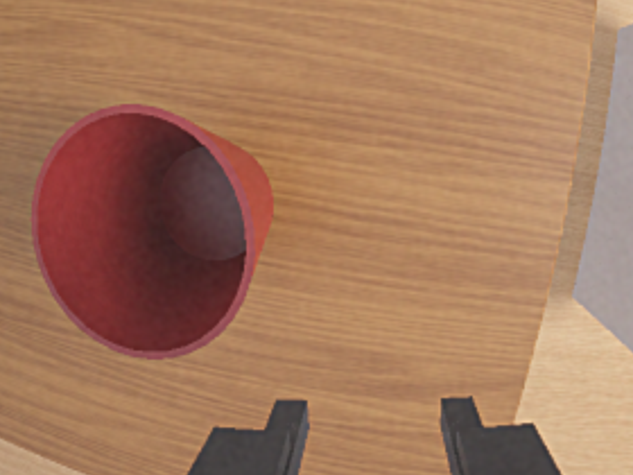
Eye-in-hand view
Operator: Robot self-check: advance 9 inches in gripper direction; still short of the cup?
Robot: No
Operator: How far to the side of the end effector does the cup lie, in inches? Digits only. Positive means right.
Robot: -4.4
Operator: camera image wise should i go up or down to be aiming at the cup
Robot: up
